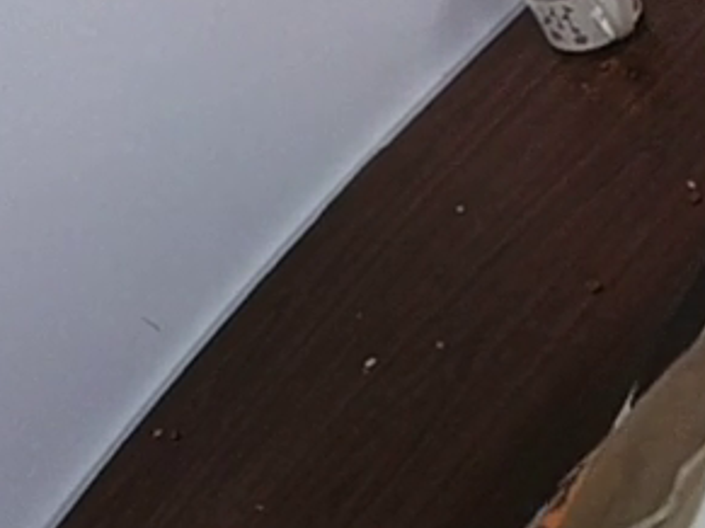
more distant of the spot at column 337, row 163 / the spot at column 582, row 219	spot at column 337, row 163
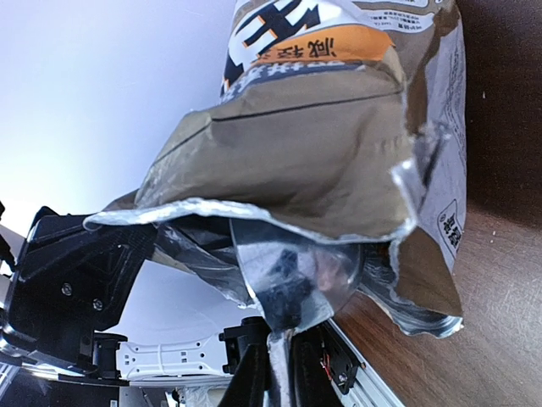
more distant of the spot at column 126, row 120 / the spot at column 218, row 153	spot at column 126, row 120
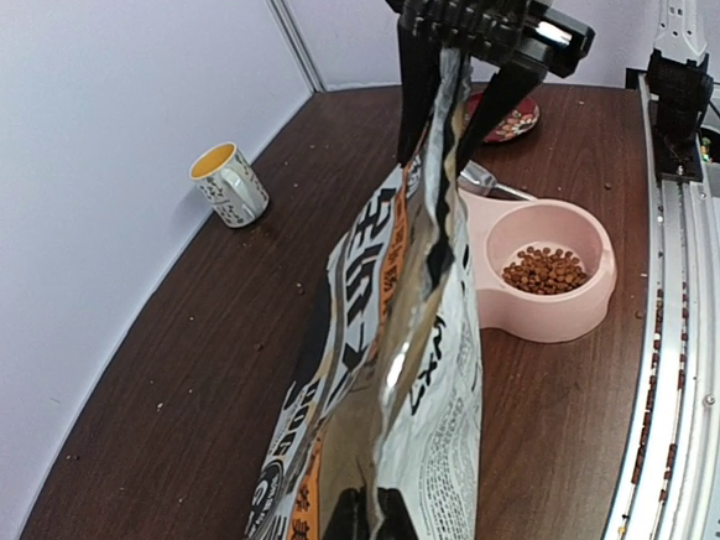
more distant of the spot at column 114, row 105 / the spot at column 355, row 421	spot at column 114, row 105
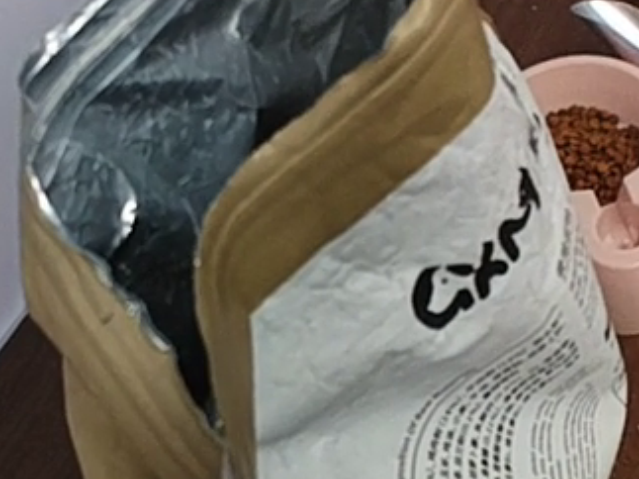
more distant of the spot at column 283, row 58 / the spot at column 378, row 119	spot at column 283, row 58
